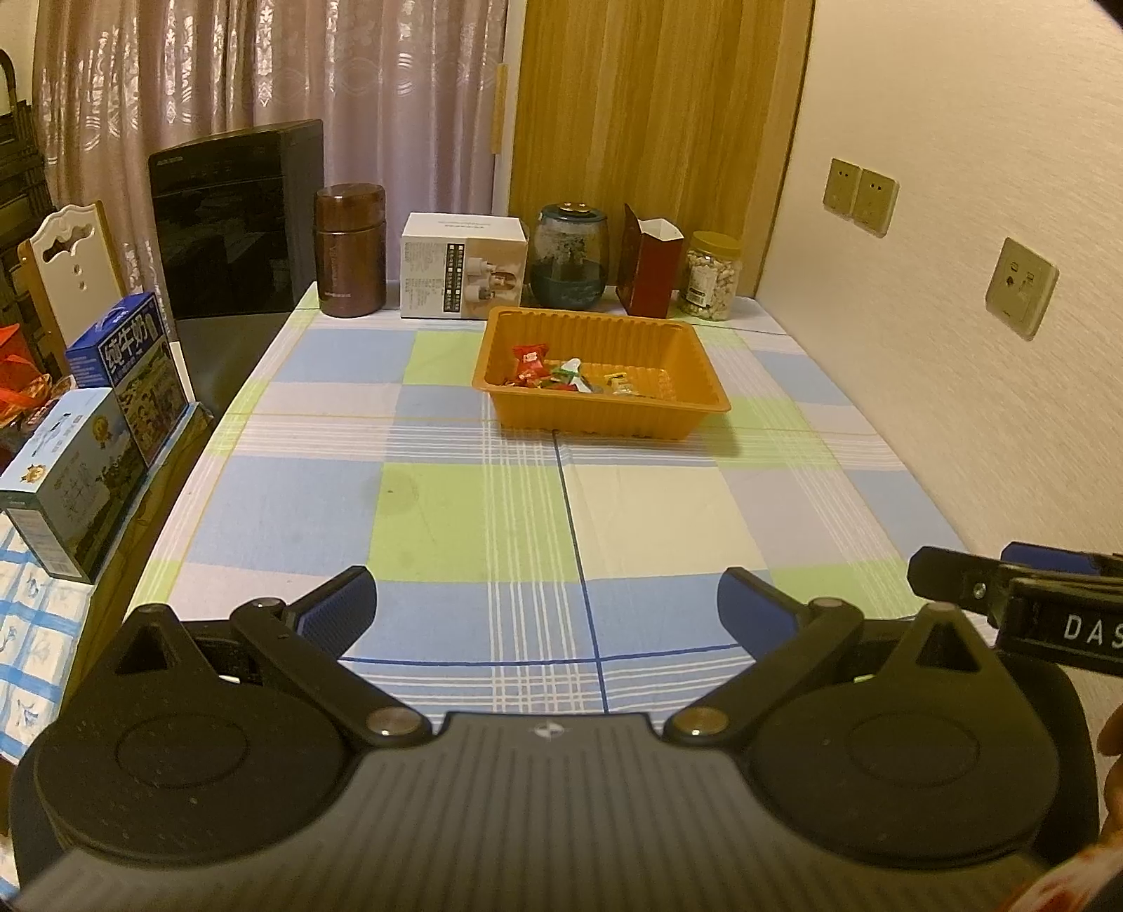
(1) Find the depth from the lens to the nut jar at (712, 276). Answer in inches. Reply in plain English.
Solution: Seen from the camera, the nut jar at (712, 276) lies at a depth of 32.5 in.
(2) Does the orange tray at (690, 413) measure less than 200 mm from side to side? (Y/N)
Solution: N
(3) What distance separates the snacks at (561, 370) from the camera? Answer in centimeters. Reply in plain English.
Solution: The depth of the snacks at (561, 370) is 63.5 cm.
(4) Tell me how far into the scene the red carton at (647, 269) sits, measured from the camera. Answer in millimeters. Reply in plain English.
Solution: The red carton at (647, 269) has a depth from the camera of 790 mm.
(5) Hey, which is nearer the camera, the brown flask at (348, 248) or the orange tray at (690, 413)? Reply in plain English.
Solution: In the comparison between the brown flask at (348, 248) and the orange tray at (690, 413), the closer to the camera is the orange tray.
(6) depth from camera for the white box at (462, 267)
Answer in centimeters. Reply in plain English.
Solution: The white box at (462, 267) lies at roughly 72.9 cm from the camera.
